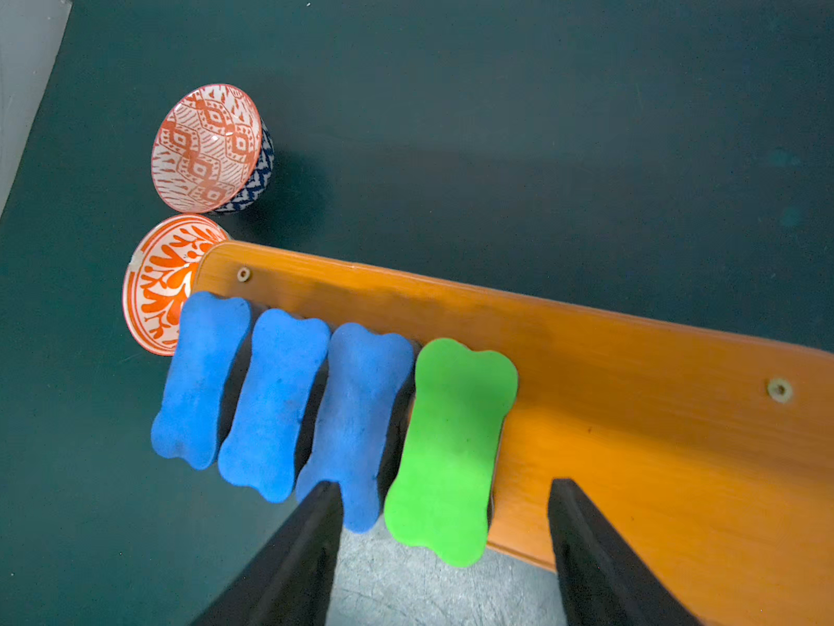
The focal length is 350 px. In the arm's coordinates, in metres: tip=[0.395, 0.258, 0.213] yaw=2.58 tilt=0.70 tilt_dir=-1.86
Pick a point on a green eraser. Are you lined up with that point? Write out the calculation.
Green eraser: pixel (450, 450)
Going straight down, the gripper lands at: (465, 477)
Error right in the image: about -0.005 m
Error up in the image: about 0.008 m
Image right, in the arm's axes = (cos(yaw), sin(yaw)) = (cos(2.58), sin(2.58)) = (-0.846, 0.533)
Image up, in the arm's axes = (-sin(yaw), cos(yaw)) = (-0.533, -0.846)
Move = error right * image right + error up * image up = -0.005 * (-0.846, 0.533) + 0.008 * (-0.533, -0.846) = (0.000, -0.009) m
Goal = tip + move = (0.395, 0.258) + (0.000, -0.009) = (0.395, 0.249) m
Distance to move = sqrt(0.000^2 + (-0.009)^2) = 0.009 m
Lined up (within 0.02 m)? 0.009 < 0.02, so yes
